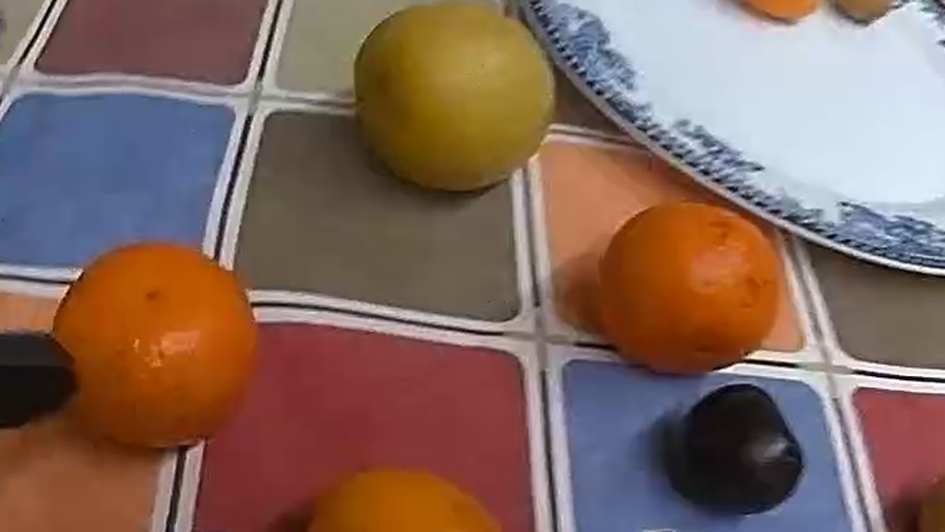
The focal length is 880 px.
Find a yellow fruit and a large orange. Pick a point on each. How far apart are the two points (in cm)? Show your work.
Yellow fruit: at (455, 90), depth ≈ 19.8 cm
Large orange: at (160, 335), depth ≈ 15.3 cm
Offset across the image ≈ 7.7 cm
Depth offset = 19.8 − 15.3 = 4.5 cm
Straight-line distance = √(offset across the image² + depth offset²) = √(7.7² + 4.5²) = 8.9 cm
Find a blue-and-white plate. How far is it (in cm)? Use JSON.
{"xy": [891, 142], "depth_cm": 27.3}
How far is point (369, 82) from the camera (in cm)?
20.8
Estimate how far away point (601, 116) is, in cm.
25.8
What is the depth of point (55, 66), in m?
0.24
